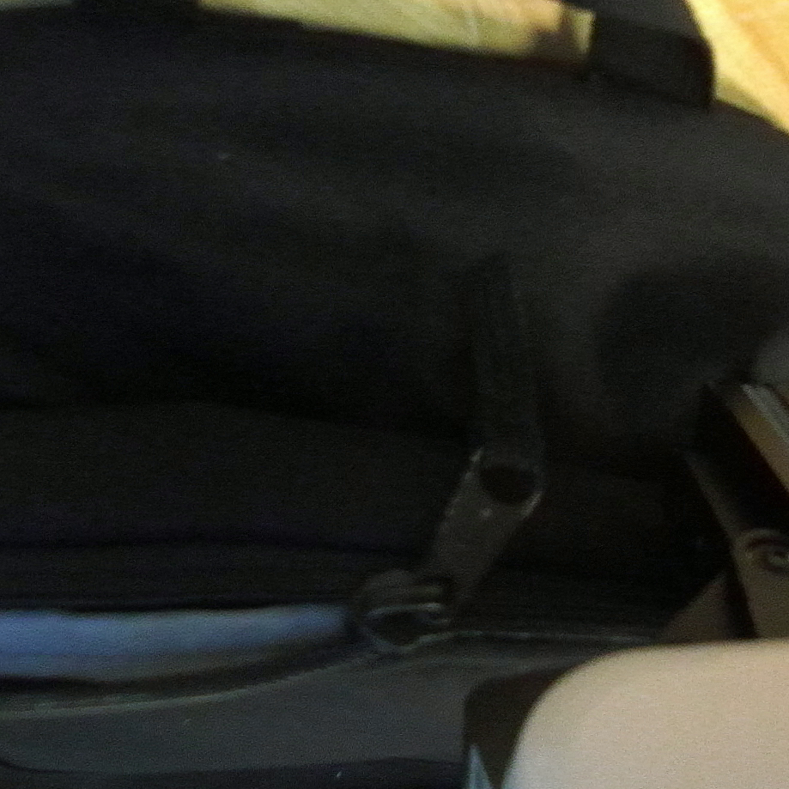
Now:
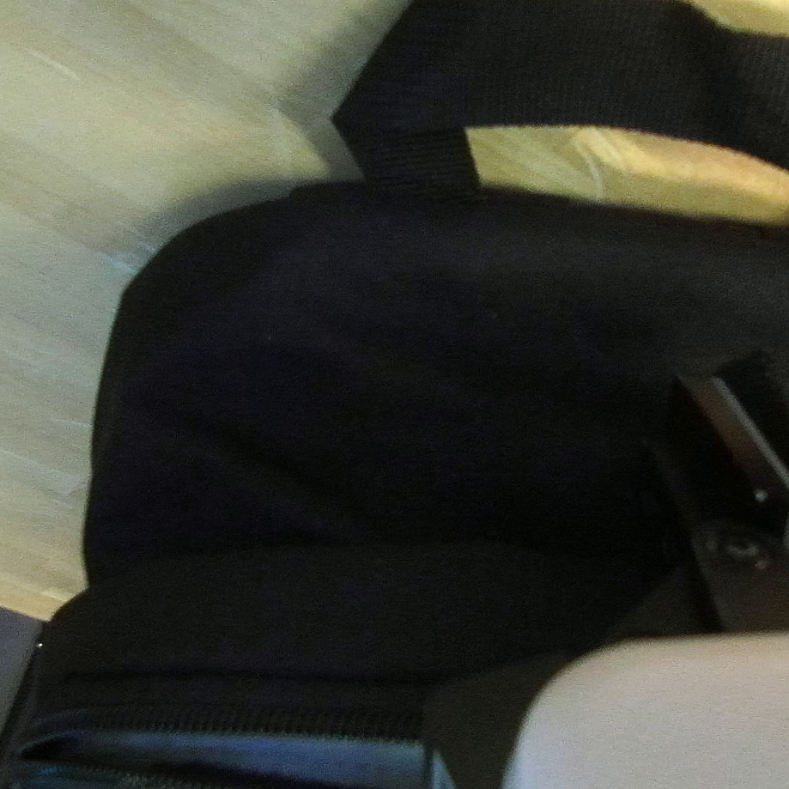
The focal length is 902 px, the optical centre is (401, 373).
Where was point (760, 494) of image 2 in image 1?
on the gripper
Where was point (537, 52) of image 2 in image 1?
out of view
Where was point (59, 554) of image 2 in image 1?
out of view
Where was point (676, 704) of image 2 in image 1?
on the gripper
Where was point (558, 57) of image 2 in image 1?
out of view
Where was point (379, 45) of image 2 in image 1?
out of view
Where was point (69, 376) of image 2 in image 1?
out of view
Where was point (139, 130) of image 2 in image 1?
out of view
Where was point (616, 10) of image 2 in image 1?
out of view
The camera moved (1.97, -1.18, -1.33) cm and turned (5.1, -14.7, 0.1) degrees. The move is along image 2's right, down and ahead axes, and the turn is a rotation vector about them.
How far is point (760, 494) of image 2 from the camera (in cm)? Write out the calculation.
Match in image 1: it moves with the camera, so can't triangulate
Depth by eye: about 11.9 cm
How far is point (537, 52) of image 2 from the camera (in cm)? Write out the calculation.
Match in image 1: out of view, so can't triangulate
Depth by eye: about 15.5 cm
